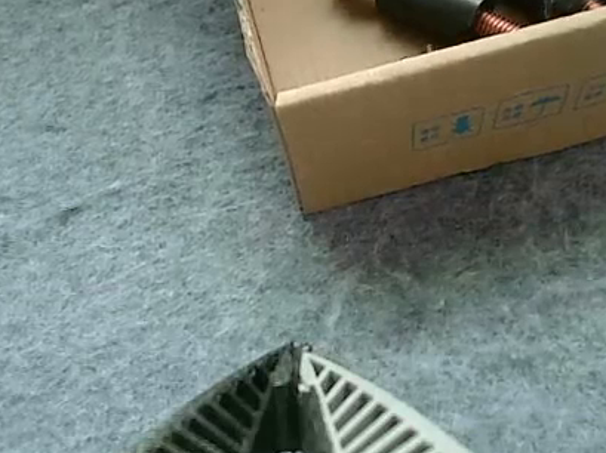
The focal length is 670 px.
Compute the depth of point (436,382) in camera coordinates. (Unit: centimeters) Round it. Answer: About 17 centimeters
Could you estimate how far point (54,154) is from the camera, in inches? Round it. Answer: About 9 inches
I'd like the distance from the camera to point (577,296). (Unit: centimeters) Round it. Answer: About 17 centimeters
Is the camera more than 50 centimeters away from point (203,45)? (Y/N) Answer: N
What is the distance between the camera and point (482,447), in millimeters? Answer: About 158 millimeters
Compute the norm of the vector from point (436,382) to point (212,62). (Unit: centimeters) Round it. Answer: About 13 centimeters
